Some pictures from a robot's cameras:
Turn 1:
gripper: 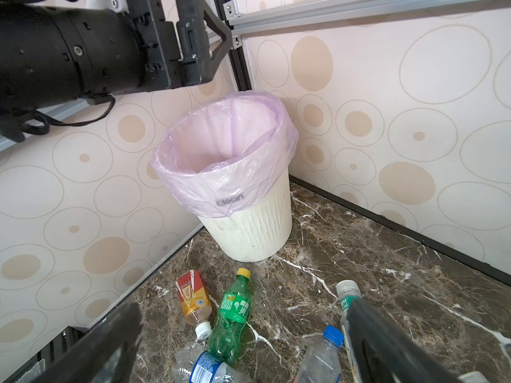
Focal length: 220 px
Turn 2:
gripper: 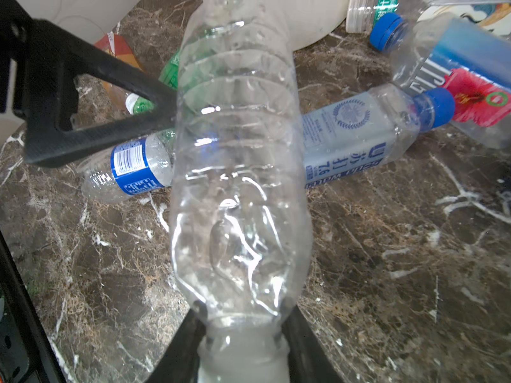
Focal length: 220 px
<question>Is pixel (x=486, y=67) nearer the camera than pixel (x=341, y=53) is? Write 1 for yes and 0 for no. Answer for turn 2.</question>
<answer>1</answer>
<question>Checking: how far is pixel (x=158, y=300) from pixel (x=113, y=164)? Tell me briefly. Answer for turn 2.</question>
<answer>About 14.4 centimetres, straight-line.</answer>
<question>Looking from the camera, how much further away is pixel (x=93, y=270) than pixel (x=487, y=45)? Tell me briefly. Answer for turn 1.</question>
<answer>24.4 centimetres, approximately.</answer>
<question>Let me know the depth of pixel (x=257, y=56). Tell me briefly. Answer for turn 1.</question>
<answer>55.5 centimetres or so.</answer>
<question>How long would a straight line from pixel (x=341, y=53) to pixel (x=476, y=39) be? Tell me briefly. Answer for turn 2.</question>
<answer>Roughly 12.2 centimetres in a straight line.</answer>
